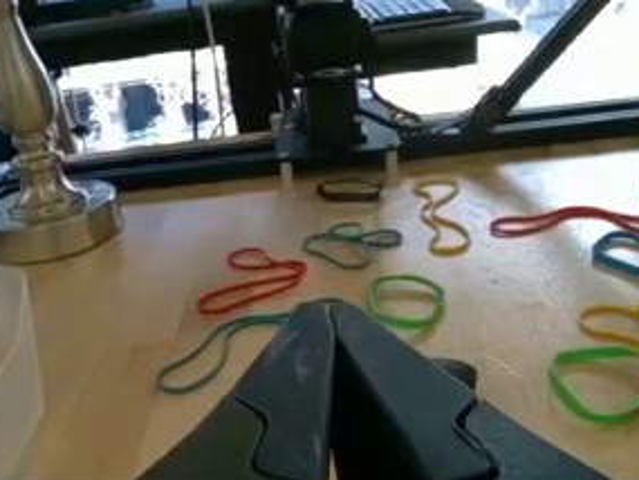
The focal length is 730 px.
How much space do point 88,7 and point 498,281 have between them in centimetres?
89.0

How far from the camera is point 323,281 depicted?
0.528 metres

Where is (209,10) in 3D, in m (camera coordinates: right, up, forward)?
(-0.163, 0.338, 1.044)

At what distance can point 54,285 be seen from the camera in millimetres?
561

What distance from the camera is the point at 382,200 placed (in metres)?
0.660

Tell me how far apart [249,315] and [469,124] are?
36.5 cm

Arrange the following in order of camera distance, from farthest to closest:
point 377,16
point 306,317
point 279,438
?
point 377,16 → point 306,317 → point 279,438

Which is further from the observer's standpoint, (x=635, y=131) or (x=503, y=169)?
(x=635, y=131)

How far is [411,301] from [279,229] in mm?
167

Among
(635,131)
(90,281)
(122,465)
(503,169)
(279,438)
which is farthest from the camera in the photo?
(635,131)

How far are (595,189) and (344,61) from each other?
0.827 ft

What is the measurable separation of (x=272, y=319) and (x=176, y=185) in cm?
32.3

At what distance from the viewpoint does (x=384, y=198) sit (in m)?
0.659

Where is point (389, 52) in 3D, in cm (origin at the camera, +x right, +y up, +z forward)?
(10.0, 27.9, 108.6)

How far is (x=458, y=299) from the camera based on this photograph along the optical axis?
486mm

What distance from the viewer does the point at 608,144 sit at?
72.9cm

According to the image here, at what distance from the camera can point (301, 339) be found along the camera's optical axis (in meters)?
0.092

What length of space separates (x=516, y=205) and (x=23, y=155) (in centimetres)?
42.7

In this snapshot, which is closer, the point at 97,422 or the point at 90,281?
the point at 97,422

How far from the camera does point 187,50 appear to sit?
42.45 inches

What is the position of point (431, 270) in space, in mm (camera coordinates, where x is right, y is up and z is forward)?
(77, -21, 527)

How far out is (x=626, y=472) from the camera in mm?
335
